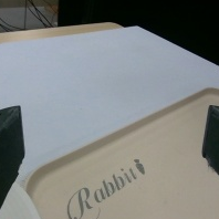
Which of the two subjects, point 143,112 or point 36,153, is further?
point 143,112

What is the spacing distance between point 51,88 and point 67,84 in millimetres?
30

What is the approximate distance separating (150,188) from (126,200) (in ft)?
0.099

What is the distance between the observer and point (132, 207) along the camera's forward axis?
225 millimetres

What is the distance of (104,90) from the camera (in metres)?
0.383

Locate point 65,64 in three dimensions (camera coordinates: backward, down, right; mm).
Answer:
(-423, -80, -78)

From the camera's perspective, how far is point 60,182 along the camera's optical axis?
228mm

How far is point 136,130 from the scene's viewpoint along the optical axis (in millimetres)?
312

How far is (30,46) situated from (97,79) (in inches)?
6.13

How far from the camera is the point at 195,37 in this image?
0.987m

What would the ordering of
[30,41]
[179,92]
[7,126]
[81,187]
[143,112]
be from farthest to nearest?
[30,41] > [179,92] > [143,112] > [81,187] > [7,126]

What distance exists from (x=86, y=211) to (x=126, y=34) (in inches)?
19.53

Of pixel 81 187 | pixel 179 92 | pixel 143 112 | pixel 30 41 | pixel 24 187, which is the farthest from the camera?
pixel 30 41

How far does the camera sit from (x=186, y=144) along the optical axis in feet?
1.025

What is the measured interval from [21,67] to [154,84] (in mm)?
229

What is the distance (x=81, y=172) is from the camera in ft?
0.797

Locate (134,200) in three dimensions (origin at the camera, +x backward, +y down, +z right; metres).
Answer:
(-0.231, 0.086, 0.023)

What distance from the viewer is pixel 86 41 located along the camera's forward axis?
0.527m

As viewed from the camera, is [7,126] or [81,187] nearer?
[7,126]

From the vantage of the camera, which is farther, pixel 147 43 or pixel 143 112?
pixel 147 43

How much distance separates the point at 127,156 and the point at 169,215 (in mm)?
73

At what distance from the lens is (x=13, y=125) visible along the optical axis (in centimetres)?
8.2

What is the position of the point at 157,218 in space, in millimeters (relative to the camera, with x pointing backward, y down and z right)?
(-222, 98, 43)
